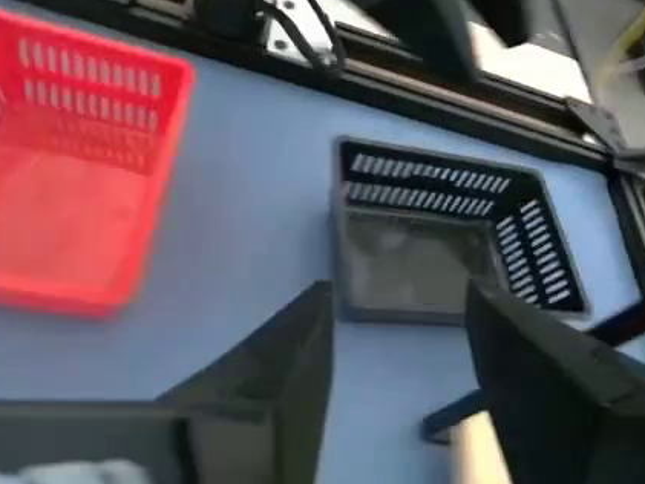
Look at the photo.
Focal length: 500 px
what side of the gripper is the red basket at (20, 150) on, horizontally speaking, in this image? Left.
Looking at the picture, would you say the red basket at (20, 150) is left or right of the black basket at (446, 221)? Left.
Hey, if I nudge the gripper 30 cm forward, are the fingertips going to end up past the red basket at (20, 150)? Yes.
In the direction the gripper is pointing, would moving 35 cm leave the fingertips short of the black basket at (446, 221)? No.
